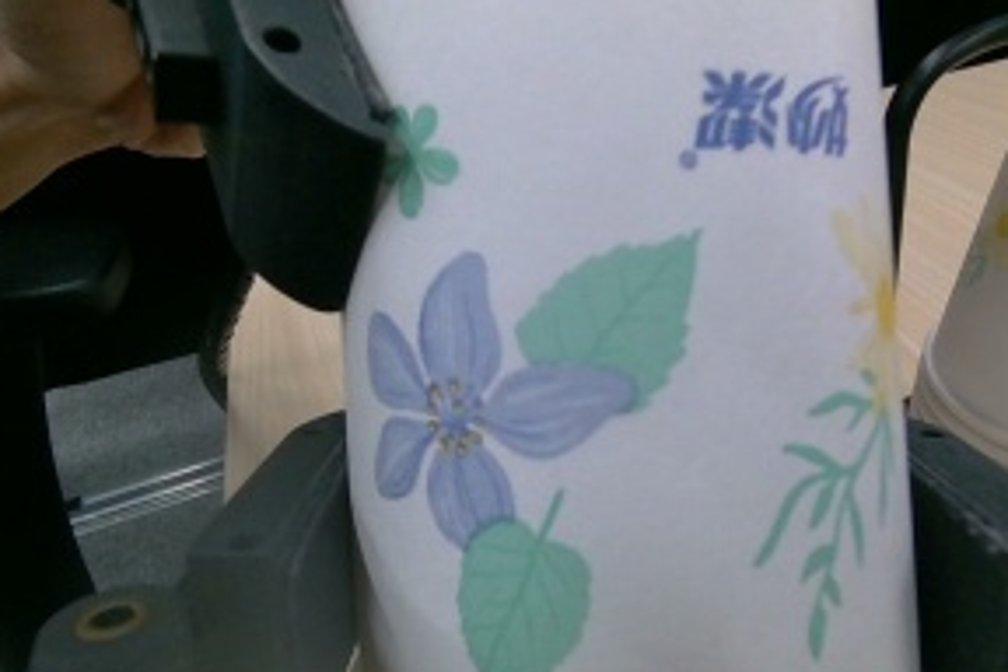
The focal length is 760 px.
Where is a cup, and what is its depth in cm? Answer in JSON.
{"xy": [631, 428], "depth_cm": 6.2}
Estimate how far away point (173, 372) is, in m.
1.60
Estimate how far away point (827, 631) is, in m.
0.07
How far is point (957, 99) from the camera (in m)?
0.50
